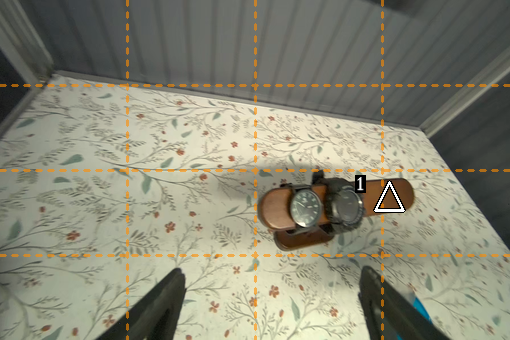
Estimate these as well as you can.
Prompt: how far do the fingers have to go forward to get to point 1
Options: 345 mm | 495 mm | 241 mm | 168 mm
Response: 168 mm

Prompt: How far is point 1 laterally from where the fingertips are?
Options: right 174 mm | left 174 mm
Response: right 174 mm

